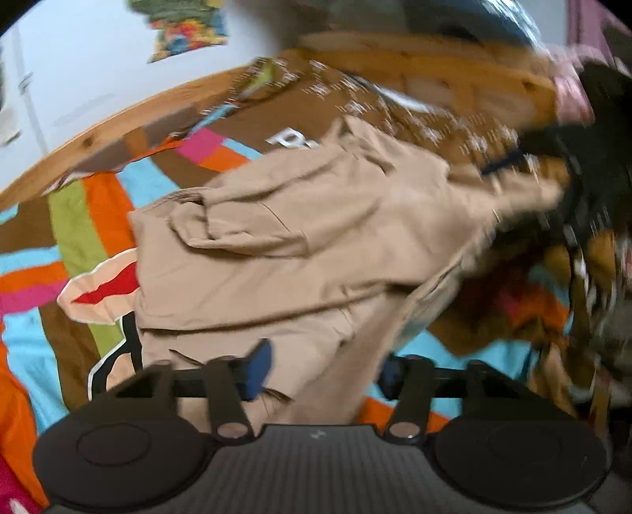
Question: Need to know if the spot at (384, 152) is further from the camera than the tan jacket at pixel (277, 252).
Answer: Yes.

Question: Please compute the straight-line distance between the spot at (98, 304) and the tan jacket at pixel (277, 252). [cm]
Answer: 25.6 centimeters.

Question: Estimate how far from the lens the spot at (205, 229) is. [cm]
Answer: 38.6 centimeters.

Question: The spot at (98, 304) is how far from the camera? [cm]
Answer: 31.1 centimeters.

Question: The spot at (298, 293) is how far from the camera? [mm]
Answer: 321 millimeters.

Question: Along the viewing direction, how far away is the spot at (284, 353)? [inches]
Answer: 10.1 inches.

